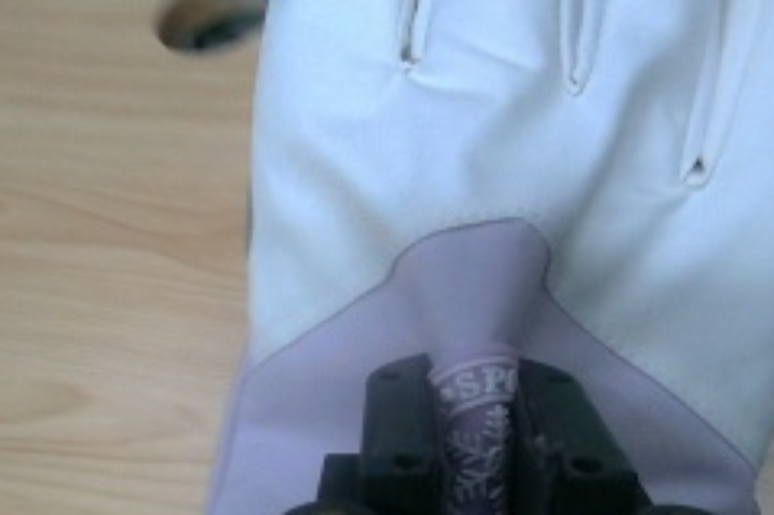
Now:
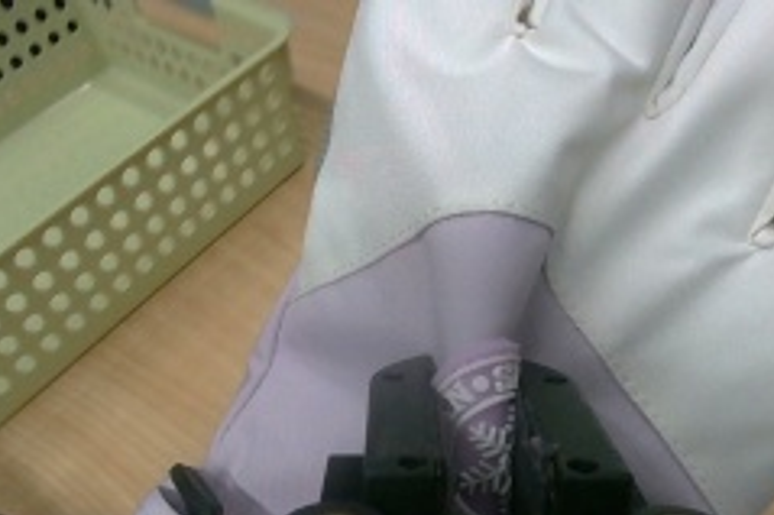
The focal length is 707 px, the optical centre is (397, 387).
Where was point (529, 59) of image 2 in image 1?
moved
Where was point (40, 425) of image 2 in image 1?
out of view
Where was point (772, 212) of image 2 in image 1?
moved
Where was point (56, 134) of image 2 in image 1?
out of view
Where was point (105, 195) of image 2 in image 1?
out of view
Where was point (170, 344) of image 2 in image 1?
out of view
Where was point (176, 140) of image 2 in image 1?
out of view
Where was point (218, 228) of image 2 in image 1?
out of view
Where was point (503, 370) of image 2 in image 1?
moved
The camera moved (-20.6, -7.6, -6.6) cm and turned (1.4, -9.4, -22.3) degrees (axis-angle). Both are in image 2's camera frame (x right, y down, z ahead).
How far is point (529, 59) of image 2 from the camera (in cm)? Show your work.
Same point in image 1: it moved, so can't triangulate
Depth ~ 10.0 cm
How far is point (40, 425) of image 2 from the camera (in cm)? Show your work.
Same point in image 1: out of view, so can't triangulate
Depth ~ 33.8 cm
